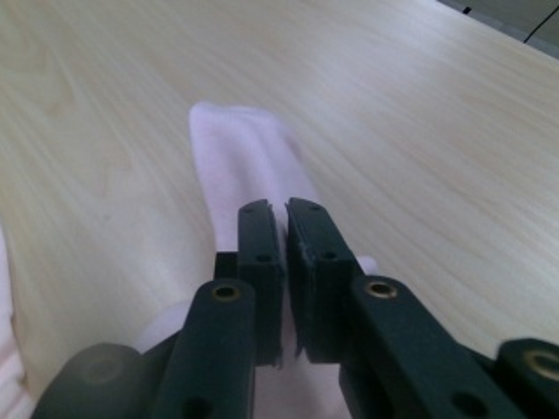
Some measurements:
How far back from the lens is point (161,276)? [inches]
It's roughly 7.1 inches from the lens.
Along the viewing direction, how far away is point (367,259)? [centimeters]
19.2 centimeters from the camera.
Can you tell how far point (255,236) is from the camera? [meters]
About 0.087 meters.
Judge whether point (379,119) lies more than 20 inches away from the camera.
No.
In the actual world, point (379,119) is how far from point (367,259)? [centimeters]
About 11.6 centimeters.
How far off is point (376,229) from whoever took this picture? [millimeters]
About 211 millimeters.
